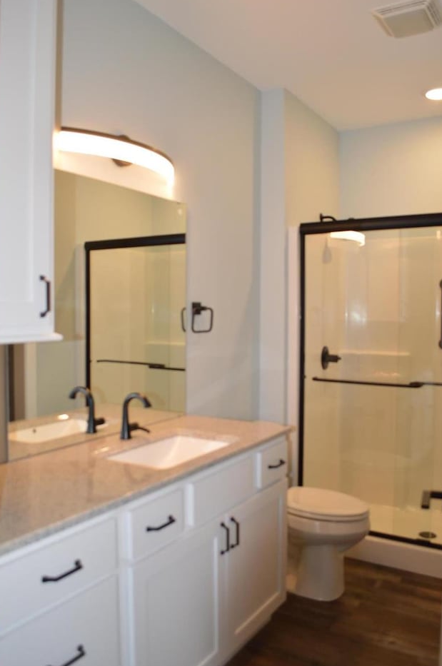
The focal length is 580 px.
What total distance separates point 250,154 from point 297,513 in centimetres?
187

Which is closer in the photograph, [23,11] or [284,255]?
[23,11]

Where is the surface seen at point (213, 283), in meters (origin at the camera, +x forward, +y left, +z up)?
(2.86, 0.04, 0.24)

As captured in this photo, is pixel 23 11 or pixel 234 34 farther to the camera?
pixel 234 34

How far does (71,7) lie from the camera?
2004mm

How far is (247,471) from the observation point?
2.26 m

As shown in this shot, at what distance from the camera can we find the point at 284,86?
315cm

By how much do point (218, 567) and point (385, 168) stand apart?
282 centimetres

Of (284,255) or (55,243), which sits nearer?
(55,243)

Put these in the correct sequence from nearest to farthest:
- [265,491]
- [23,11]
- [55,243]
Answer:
[23,11] < [55,243] < [265,491]

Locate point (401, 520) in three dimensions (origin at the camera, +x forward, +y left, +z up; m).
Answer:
(3.42, -1.06, -1.10)

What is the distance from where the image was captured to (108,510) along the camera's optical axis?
1.55 metres

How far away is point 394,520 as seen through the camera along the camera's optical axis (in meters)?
3.42

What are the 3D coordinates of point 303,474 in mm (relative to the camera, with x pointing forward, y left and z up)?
(3356, -473, -814)

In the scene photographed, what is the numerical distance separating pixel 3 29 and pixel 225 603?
1.95 m

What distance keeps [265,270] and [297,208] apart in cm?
42

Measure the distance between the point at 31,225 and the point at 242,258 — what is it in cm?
173

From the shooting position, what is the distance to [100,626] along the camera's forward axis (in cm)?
155

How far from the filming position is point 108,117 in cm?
218

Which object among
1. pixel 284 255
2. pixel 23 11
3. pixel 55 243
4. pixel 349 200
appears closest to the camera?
pixel 23 11

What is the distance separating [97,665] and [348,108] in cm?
314

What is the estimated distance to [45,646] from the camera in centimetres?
138

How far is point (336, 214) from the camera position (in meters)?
3.96
